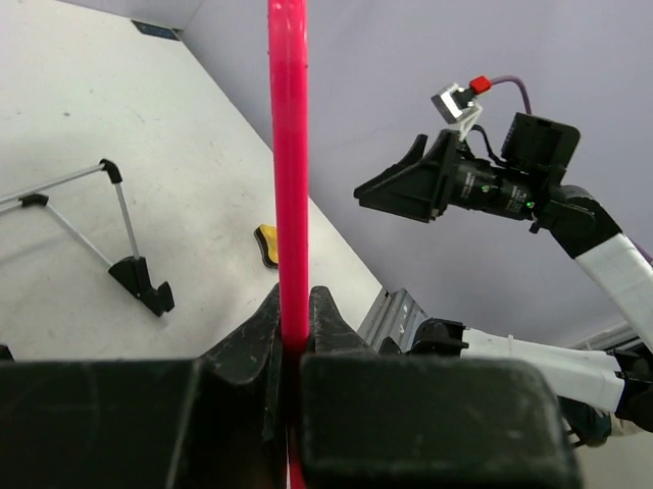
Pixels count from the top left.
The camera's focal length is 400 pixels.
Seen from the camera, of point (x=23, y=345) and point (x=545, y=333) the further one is point (x=545, y=333).
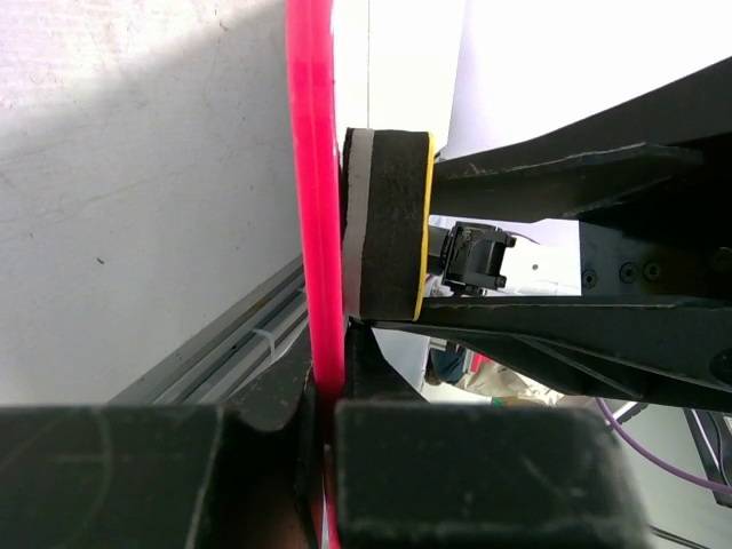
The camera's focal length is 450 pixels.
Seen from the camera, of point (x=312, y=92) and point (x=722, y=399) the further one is point (x=722, y=399).
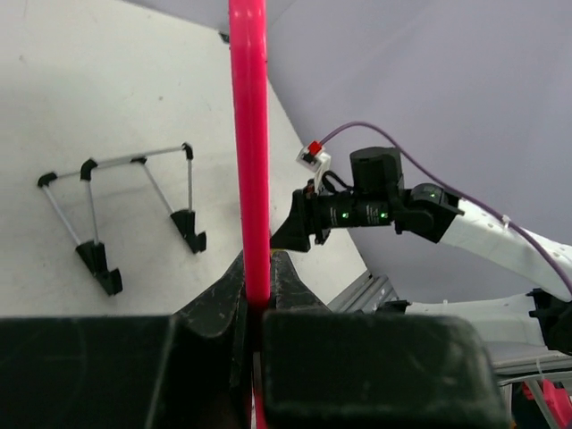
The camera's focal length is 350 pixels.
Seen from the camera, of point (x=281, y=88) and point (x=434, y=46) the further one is point (x=281, y=88).
